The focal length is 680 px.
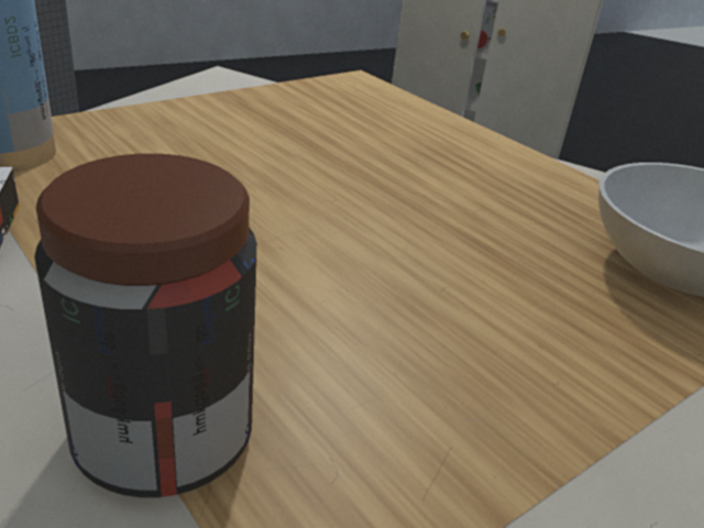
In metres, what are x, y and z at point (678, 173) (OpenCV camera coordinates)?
(0.219, -0.061, 0.467)

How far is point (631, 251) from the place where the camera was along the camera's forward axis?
399mm

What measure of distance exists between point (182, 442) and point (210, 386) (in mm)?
24

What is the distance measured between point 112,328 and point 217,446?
6.9cm

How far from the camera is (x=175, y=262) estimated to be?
7.81 inches

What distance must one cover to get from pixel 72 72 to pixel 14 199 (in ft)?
1.595

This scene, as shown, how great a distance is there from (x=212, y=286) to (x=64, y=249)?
0.149ft

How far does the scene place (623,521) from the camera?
0.882 ft

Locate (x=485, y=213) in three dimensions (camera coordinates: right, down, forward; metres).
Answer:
(0.093, -0.035, 0.478)

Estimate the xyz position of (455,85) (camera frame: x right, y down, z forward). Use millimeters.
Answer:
(325, -562, 2141)

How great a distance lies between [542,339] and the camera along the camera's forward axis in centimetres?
36.2

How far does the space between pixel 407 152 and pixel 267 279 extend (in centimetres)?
22.3

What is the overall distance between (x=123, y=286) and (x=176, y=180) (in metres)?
0.046

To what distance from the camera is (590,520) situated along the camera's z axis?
0.878ft

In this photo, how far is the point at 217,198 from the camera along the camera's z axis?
0.221 m

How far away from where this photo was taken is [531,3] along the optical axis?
206.7 cm

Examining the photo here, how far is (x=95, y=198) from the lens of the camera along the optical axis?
213 millimetres

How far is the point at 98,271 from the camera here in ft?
0.643
